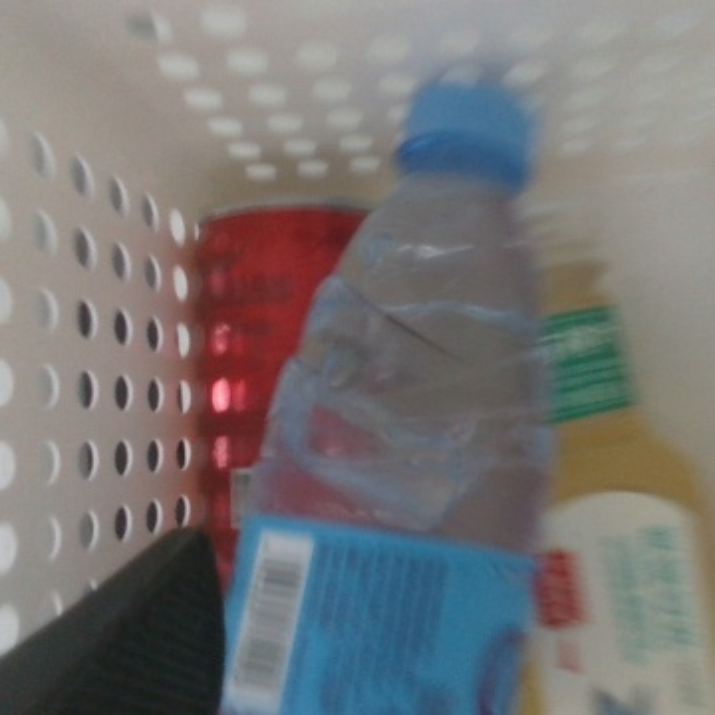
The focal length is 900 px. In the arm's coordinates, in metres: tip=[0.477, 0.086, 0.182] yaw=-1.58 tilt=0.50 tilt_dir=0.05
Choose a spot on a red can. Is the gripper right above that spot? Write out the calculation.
Red can: pixel (257, 298)
Going straight down, the gripper lands at: (505, 538)
Gap right in the picture ≈ -0.070 m
Gap up in the picture ≈ 0.066 m
Picture right, in the arm's axes = (cos(yaw), sin(yaw)) = (cos(-1.58), sin(-1.58)) = (-0.009, -1.000)
Picture up, in the arm's axes = (-sin(yaw), cos(yaw)) = (1.000, -0.009)
Move = gap right × picture right + gap up × picture up = -0.070 × (-0.009, -1.000) + 0.066 × (1.000, -0.009) = (0.067, 0.069) m
Target = tip + move = (0.477, 0.086) + (0.067, 0.069) = (0.544, 0.155) m
Length of the move = √(0.067² + 0.069²) = 0.096 m
Lined up (within 0.02 m)? 0.096 ≥ 0.02, so no
